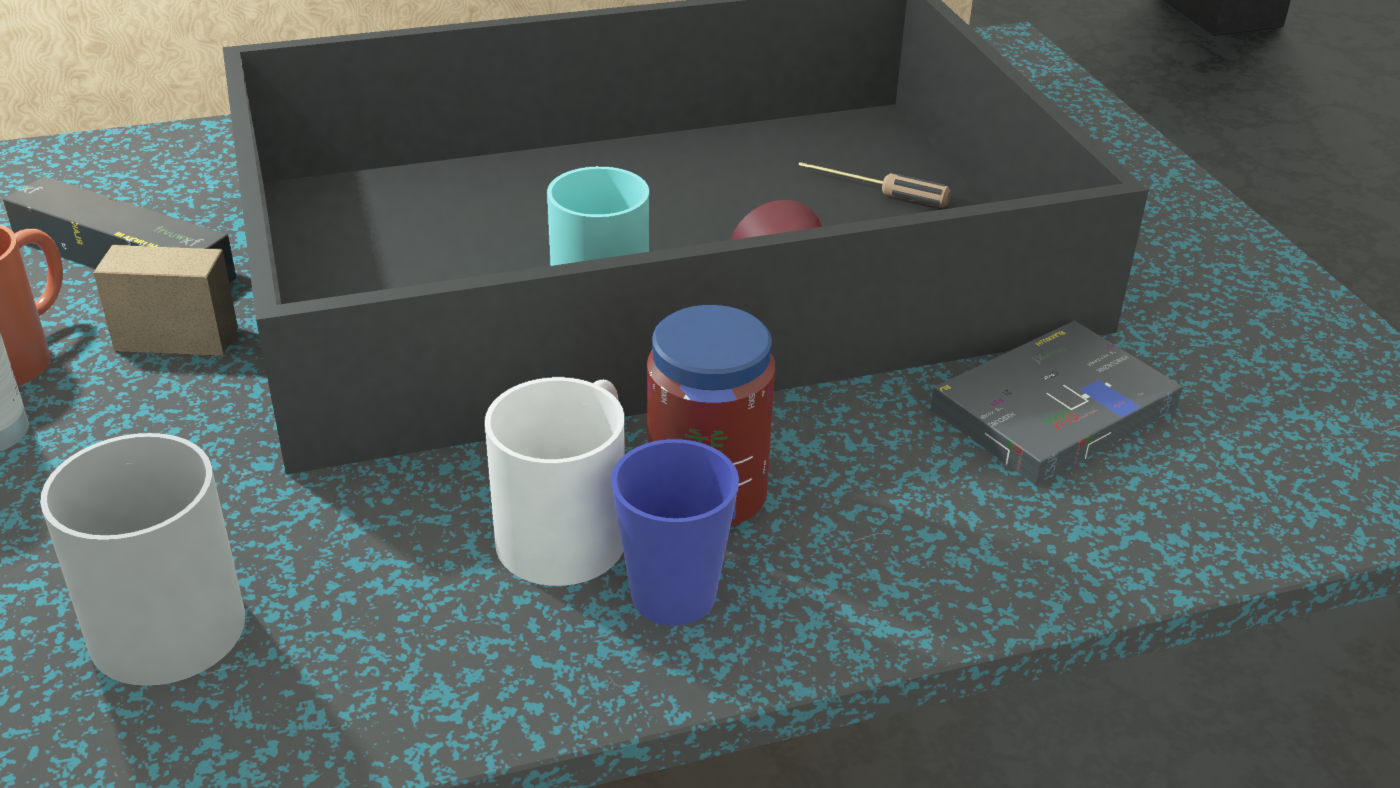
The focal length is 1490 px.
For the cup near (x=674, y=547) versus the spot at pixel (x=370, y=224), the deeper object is the spot at pixel (x=370, y=224).
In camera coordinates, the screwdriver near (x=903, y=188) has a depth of 1238 millimeters.
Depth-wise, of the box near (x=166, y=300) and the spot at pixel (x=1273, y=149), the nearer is the box near (x=166, y=300).
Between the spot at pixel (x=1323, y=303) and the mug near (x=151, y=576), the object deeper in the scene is the spot at pixel (x=1323, y=303).
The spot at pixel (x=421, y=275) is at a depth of 1144 millimeters.
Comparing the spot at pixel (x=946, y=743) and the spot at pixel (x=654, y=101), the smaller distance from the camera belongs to the spot at pixel (x=654, y=101).
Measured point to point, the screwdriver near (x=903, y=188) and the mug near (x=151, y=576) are 701 millimeters apart.
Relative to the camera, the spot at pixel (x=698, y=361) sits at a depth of 855 millimeters.
